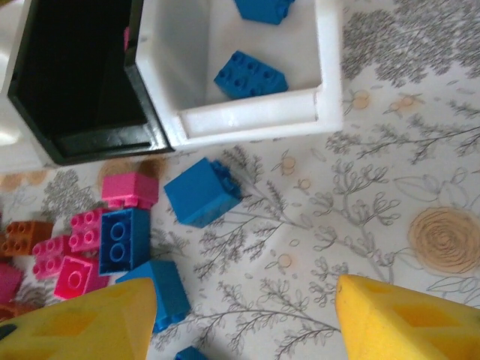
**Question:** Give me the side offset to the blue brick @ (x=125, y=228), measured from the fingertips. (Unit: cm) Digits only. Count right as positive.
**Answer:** -9.0

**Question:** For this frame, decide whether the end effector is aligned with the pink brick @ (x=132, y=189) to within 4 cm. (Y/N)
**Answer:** N

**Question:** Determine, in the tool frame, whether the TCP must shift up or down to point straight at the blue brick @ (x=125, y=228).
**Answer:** down

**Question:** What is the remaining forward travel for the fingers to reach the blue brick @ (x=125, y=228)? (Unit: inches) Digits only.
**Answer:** 4.7

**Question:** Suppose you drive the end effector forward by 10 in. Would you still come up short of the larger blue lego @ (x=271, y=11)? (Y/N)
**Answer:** N

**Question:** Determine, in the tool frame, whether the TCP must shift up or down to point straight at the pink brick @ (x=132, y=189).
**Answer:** down

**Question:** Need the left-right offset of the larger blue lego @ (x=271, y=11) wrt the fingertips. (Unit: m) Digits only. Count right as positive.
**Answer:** +0.024

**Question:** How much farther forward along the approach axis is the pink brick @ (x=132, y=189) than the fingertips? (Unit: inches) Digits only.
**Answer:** 5.0

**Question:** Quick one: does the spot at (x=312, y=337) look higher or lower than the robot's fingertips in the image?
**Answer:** lower

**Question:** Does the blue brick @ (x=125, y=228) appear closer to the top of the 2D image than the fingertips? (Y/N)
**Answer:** Y

